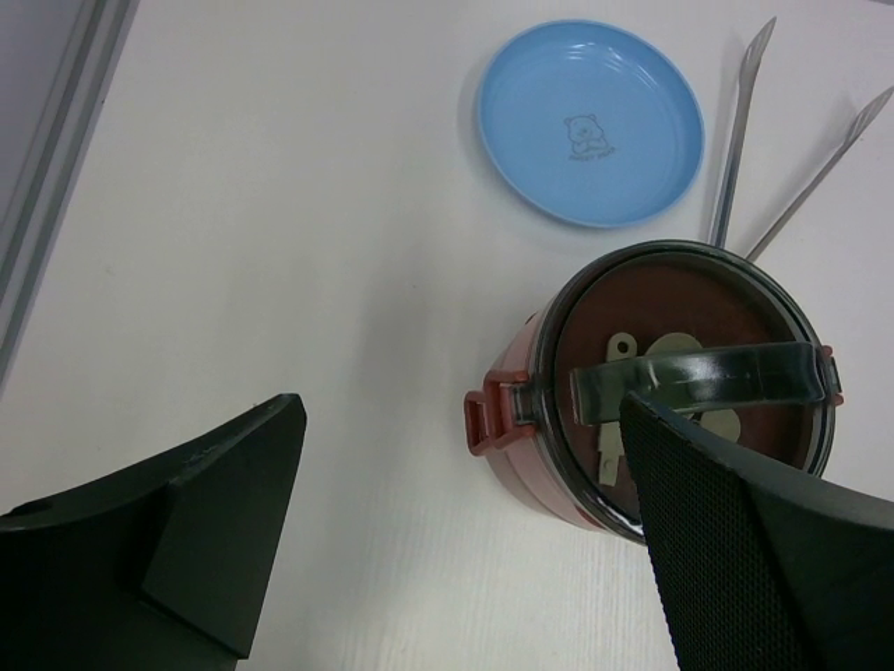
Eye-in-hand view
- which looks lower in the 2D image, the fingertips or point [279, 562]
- In the 2D image, point [279, 562] appears lower than the fingertips.
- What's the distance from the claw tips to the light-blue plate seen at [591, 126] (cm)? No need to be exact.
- The separation between the fingertips and the light-blue plate measures 41 centimeters.
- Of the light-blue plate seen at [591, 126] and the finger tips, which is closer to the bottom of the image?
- The finger tips are closer to the bottom edge than the light-blue plate seen at [591, 126].
